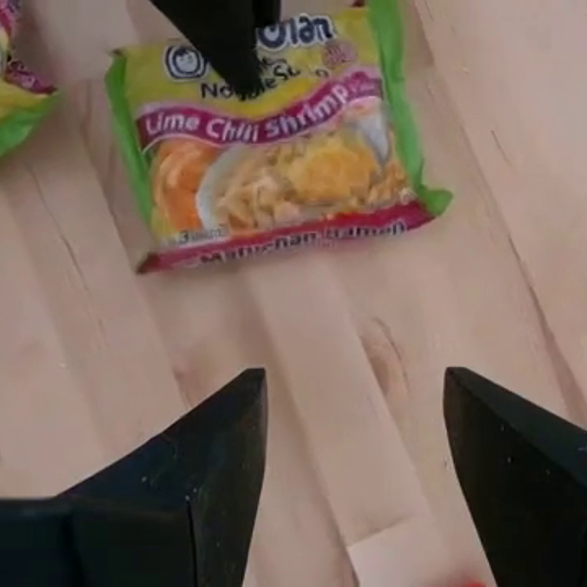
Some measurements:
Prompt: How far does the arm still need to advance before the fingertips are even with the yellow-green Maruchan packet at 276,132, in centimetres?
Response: 15.2 centimetres

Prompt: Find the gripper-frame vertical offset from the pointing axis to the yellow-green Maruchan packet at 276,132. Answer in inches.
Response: up 1.6 inches

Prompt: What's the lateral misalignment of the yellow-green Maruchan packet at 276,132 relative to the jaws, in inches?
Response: left 1.0 inches

